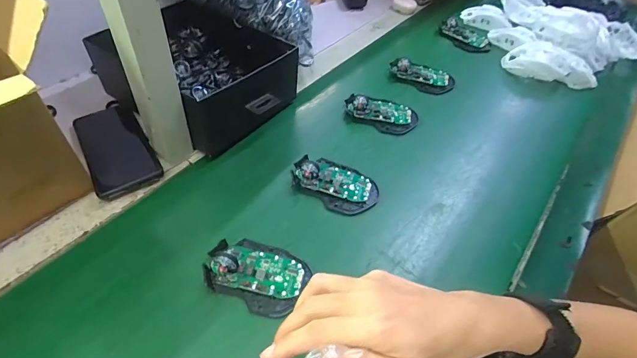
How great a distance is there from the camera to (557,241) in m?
0.489

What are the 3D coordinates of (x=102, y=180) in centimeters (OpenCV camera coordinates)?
(-40.6, 0.3, 69.5)

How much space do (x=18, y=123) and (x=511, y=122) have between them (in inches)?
26.84

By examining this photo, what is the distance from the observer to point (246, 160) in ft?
1.689

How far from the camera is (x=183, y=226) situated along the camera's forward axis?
0.444m

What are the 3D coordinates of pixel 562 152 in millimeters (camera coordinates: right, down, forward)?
(397, -43, 607)

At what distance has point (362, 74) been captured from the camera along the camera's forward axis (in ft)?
2.329

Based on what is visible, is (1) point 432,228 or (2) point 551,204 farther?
(2) point 551,204

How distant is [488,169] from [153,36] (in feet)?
1.552

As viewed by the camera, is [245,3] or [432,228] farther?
[245,3]

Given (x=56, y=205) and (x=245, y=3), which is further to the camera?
(x=245, y=3)

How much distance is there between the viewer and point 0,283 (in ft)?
1.249

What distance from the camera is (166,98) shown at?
16.57 inches

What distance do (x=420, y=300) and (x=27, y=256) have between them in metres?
0.408

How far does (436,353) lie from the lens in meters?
0.244

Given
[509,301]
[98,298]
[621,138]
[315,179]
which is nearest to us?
[509,301]

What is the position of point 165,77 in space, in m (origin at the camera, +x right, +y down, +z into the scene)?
(-0.167, -0.111, 0.404)

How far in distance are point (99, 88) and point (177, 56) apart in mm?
134

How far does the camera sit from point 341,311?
0.249 meters

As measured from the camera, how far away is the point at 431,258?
1.460ft

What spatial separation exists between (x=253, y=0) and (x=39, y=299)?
0.494 meters

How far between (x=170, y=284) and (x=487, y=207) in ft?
1.356

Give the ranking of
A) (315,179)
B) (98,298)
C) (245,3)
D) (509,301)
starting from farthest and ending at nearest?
(245,3), (315,179), (98,298), (509,301)
